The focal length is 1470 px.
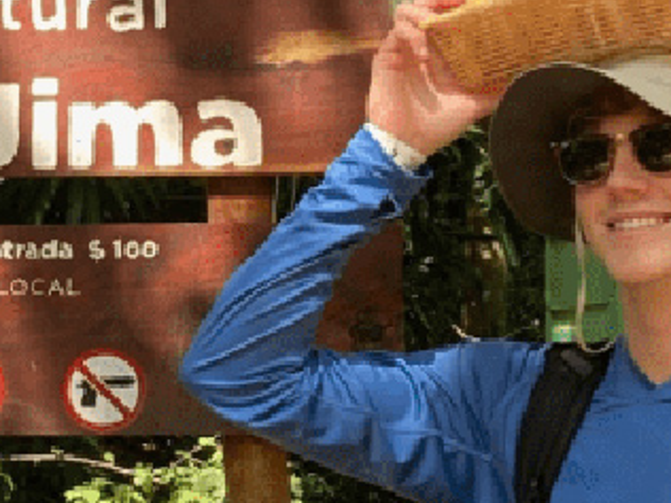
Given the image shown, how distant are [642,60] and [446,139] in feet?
1.08

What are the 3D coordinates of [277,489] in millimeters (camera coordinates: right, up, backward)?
(-124, -507, -3107)

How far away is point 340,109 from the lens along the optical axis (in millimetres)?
3187

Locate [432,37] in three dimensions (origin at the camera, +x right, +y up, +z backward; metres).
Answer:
(0.13, 0.30, -2.07)

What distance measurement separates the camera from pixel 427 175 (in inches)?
85.6

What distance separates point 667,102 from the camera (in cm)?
176

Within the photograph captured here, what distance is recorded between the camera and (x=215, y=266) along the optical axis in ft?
10.4

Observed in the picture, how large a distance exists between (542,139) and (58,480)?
4.21m

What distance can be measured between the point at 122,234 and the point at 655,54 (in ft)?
5.06

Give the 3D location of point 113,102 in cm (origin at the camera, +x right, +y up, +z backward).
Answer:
(-48, 32, -317)

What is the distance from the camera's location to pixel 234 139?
3168 mm

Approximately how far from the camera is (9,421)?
10.2 feet

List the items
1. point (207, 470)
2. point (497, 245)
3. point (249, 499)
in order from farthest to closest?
point (497, 245)
point (207, 470)
point (249, 499)

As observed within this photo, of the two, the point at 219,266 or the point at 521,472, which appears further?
the point at 219,266

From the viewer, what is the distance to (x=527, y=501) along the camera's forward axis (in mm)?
1905

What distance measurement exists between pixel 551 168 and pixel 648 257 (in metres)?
0.31

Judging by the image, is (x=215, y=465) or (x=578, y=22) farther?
(x=215, y=465)

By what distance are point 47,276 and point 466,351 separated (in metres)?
1.31

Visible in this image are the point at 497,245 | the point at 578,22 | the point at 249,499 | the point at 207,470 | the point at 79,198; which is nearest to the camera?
the point at 578,22

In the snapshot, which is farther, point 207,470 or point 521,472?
point 207,470

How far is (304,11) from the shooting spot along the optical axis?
10.5 feet

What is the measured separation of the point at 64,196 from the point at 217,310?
3.95m

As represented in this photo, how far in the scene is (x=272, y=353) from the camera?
6.73 ft
